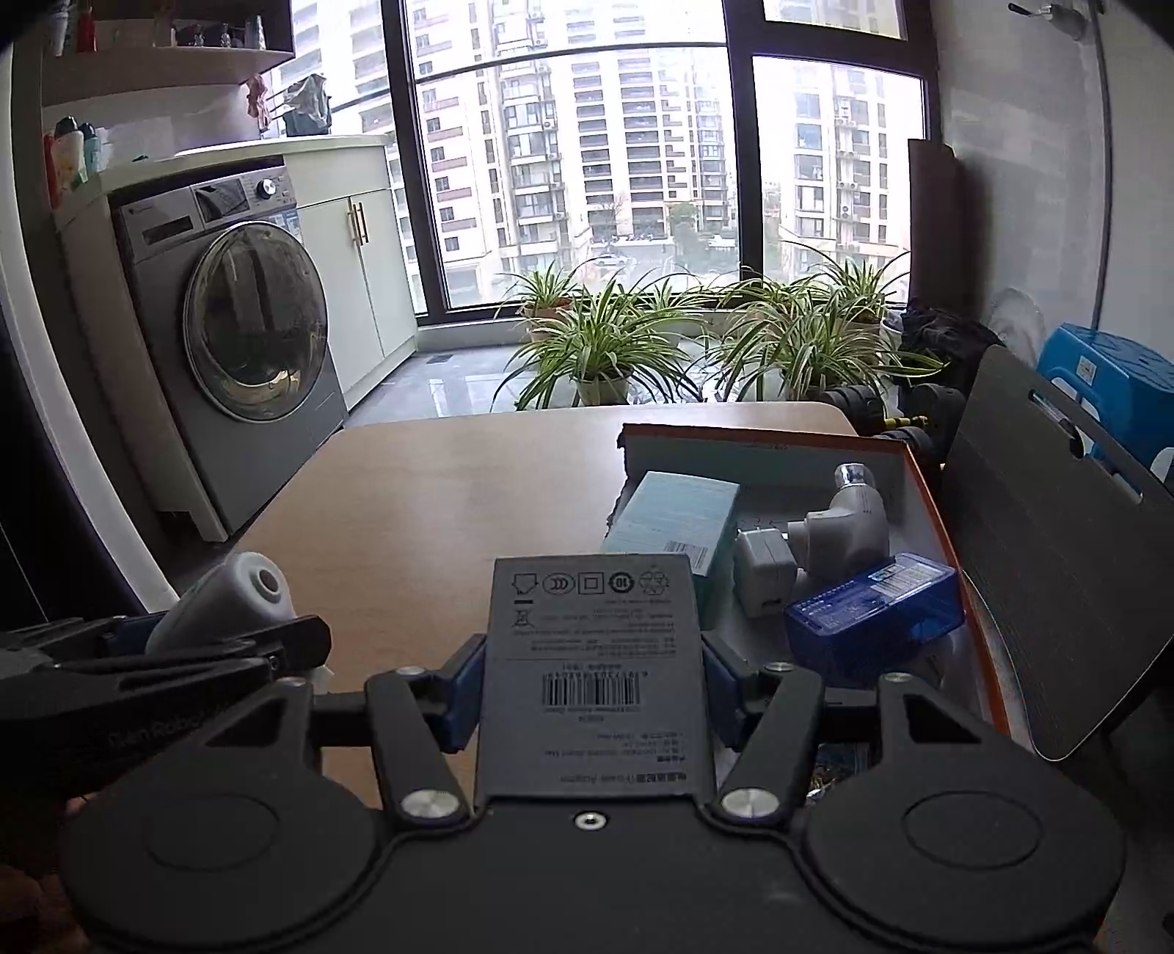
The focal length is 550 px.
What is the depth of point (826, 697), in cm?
8.4
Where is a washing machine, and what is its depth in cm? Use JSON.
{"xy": [221, 279], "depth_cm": 90.5}
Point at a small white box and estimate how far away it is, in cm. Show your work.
Position in the image: (764, 564)
Endpoints: (761, 529), (769, 614)
Span in pixels = √((769 − 761)² + (614 − 529)²) = 85 px
Actual span ≈ 4.9 cm
Distance from the camera = focal length × actual span ÷ span in pixels = 550 × 4.9 ÷ 85 = 31.7 cm
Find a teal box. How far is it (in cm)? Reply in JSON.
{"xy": [674, 511], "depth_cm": 34.9}
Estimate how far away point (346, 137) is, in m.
1.29
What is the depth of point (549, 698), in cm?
11.7
